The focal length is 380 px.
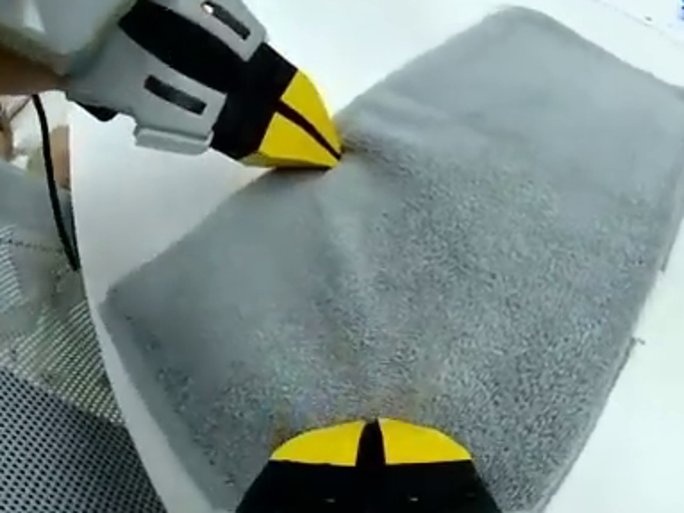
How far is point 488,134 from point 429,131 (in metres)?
0.031

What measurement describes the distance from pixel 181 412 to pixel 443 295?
0.371 feet

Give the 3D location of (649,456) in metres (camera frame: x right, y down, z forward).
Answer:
(0.114, 0.076, 0.091)

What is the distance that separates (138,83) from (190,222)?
9.2 centimetres

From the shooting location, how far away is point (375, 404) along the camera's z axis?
0.120 meters

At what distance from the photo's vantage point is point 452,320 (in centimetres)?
13.1

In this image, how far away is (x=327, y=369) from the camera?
12.9cm

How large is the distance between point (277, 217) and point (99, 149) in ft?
0.709

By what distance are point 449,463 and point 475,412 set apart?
0.133ft

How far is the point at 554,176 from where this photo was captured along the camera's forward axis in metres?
0.159

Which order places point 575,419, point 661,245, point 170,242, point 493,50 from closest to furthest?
point 575,419
point 661,245
point 170,242
point 493,50

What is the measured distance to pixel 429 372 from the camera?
0.402 feet

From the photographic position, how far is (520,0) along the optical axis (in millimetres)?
291

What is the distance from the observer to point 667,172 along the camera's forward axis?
15.6cm

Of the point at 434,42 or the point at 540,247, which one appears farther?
the point at 434,42

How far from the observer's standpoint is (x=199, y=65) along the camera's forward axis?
13.9 cm

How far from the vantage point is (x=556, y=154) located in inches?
6.53

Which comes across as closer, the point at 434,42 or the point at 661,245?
the point at 661,245

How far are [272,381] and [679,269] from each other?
0.189 meters

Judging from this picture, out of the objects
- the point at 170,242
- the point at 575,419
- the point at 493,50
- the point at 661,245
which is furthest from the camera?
the point at 493,50

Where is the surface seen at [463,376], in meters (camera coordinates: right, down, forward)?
(0.041, 0.041, 0.120)

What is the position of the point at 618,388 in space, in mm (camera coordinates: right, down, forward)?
(106, 51, 110)

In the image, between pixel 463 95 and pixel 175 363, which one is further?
pixel 463 95
